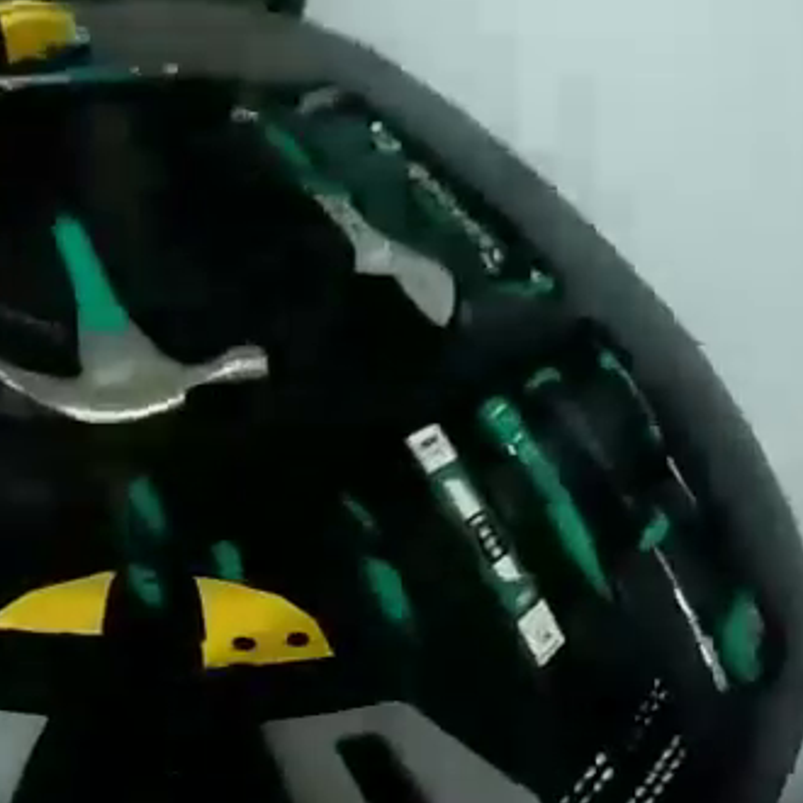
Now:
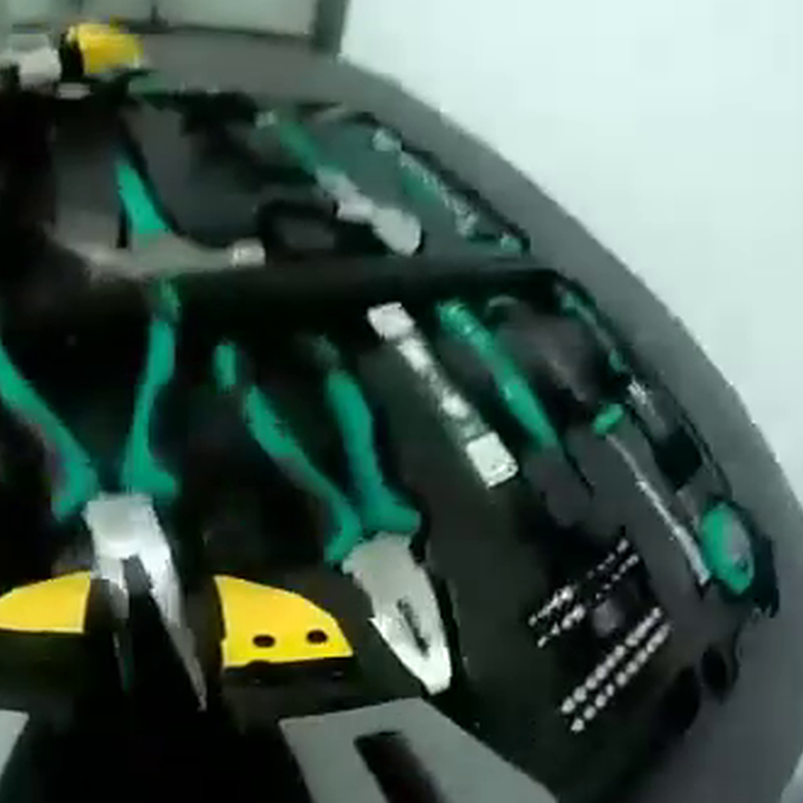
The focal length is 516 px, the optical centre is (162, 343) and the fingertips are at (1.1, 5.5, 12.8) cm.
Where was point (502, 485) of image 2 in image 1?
[551, 660]
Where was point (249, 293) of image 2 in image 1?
[259, 440]
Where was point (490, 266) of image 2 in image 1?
[527, 331]
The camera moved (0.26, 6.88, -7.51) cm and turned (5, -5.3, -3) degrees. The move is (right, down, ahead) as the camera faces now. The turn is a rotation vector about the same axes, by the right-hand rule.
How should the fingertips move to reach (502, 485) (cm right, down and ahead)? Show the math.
In image 1: (551, 660)
Lens distortion: too large to triangulate
Estimated depth: about 16.5 cm
Right of the camera: about 13.4 cm
Down from the camera: about 5.6 cm
Offset = (right, down, depth) - fingertips = (13.4, 5.6, 16.5) - (1.1, 5.5, 12.8) = (12.3, 0.1, 3.7) cm
Would closing now pinch that exact spot? no
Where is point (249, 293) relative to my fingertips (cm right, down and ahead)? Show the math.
In image 1: (259, 440)
Lens distortion: small
With the camera's turn undone = (259, 440) rotated by (-5, 5.3, 3) degrees = (305, 497)
Disparity in y = 497 - 293 = 204 px
Pixels from centre = 497 - 343 = 154 px
Depth = (focal length * move down - pixels from centre * move ahead) / disparity = (516 * 6.88 - 154 * (-7.51)) / 204 = (3550.08 - (-1156.54)) / 204 = 4706.62 / 204 = 23.1 cm
Right of the camera = (x - centre x) * depth / focal length = (249 - 162) * 23.1 / 516 = 3.9 cm
Down from the camera = (y - centre y) * depth / focal length = (293 - 343) * 23.1 / 516 = -2.2 cm
Offset = (right, down, depth) - fingertips = (3.9, -2.2, 23.1) - (1.1, 5.5, 12.8) = (2.8, -7.7, 10.3) cm
Would closing now pinch that exact spot? no
